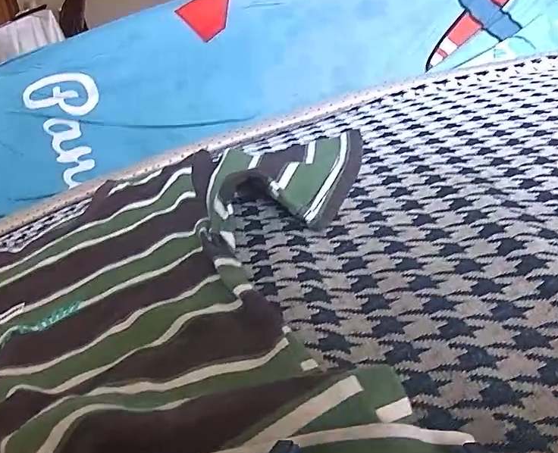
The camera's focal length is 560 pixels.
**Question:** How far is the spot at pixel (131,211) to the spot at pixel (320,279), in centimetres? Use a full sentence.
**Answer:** The vector from the spot at pixel (131,211) to the spot at pixel (320,279) has a length of 21.3 centimeters.

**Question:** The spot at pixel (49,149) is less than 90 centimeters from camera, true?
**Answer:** yes

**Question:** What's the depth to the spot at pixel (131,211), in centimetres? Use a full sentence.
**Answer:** The distance between the lens and the spot at pixel (131,211) is 45.0 centimeters.

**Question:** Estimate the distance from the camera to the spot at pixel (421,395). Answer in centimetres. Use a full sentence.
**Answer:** The scene depth at the spot at pixel (421,395) is 19.6 centimeters.

